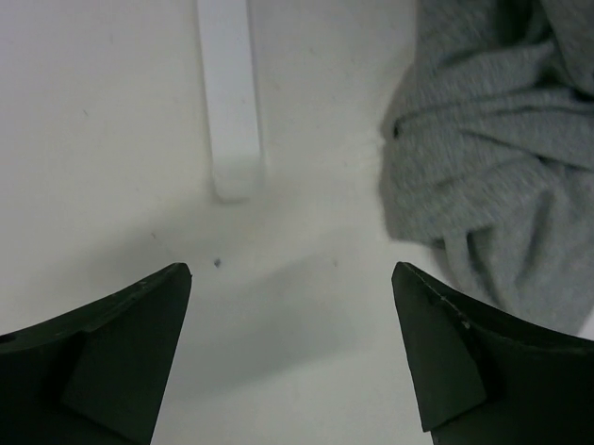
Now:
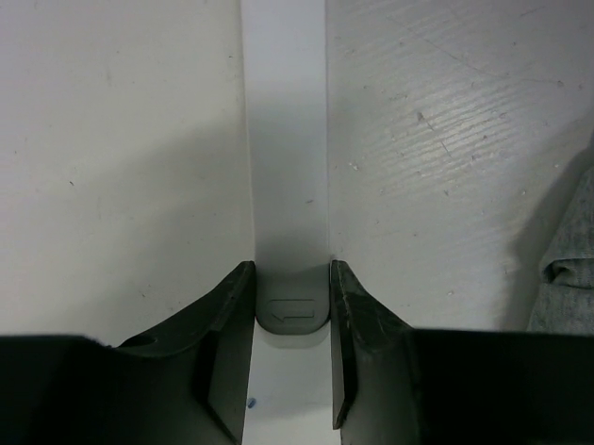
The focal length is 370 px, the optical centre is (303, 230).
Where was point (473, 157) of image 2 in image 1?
[347, 68]
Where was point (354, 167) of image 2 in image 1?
[274, 79]
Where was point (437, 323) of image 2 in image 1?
[338, 181]
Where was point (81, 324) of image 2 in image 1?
[92, 212]
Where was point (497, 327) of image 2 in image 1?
[376, 179]
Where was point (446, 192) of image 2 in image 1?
[333, 91]
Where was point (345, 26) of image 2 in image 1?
out of view
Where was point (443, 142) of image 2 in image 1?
[328, 60]
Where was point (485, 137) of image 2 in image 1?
[352, 54]
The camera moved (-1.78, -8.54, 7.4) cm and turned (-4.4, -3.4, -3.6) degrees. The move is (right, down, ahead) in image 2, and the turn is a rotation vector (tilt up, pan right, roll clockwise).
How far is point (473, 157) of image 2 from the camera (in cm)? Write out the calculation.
In image 1: (347, 68)
Lens distortion: small
Corrected for the turn = (347, 68) rotated by (4.4, 3.4, 3.6) degrees = (383, 35)
Parallax in y = 35 − 157 = -122 px
Pixels from centre = 35 − 230 = -195 px
Depth = (focal length × move down − pixels from centre × move ahead) ÷ parallax = (370 × (-8.54) − (-195) × 7.4) ÷ (-122) = (-3159.8 − (-1443)) ÷ (-122) = -1716.8 ÷ (-122) = 14.1 cm
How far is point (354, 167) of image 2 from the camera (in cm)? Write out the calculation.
In image 1: (274, 79)
Lens distortion: small
Corrected for the turn = (274, 79) rotated by (4.4, 3.4, 3.6) degrees = (306, 44)
Parallax in y = 44 − 167 = -123 px
Pixels from centre = 44 − 230 = -186 px
Depth = (focal length × move down − pixels from centre × move ahead) ÷ parallax = (370 × (-8.54) − (-186) × 7.4) ÷ (-123) = (-3159.8 − (-1376.4)) ÷ (-123) = -1783.4 ÷ (-123) = 14.5 cm
